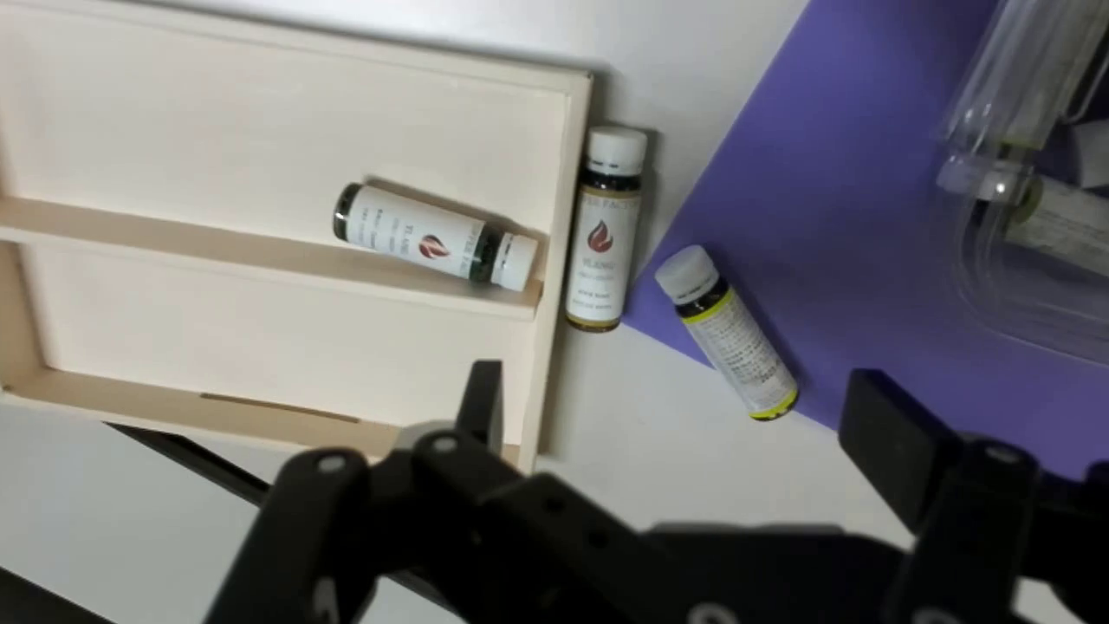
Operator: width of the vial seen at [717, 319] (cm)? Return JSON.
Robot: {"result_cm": 2.3}
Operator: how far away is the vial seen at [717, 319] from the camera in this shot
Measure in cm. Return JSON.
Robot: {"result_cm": 24.4}
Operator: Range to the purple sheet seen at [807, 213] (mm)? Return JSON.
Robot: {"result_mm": 246}
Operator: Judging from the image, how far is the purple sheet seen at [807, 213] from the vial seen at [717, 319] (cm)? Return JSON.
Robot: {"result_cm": 5.4}
